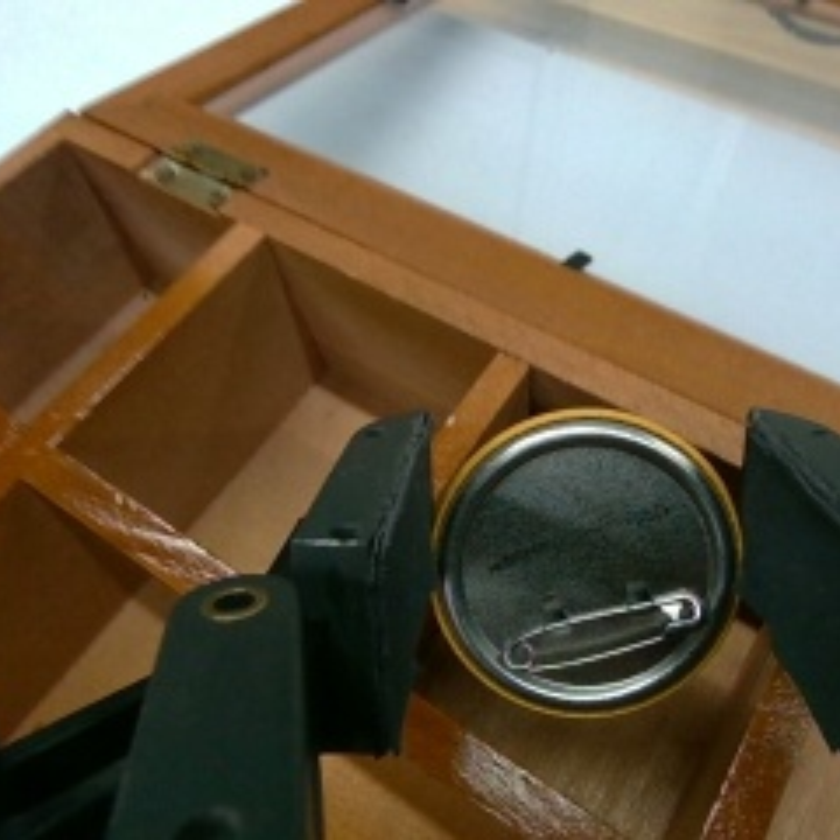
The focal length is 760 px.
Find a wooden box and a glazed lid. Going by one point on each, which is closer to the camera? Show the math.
Wooden box: pixel (89, 376), depth ≈ 13.8 cm
Glazed lid: pixel (589, 537), depth ≈ 9.3 cm
Depths: 9.3 < 13.8
Answer: glazed lid
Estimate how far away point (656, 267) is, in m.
0.21
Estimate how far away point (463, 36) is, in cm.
26.1
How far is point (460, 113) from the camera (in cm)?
24.1
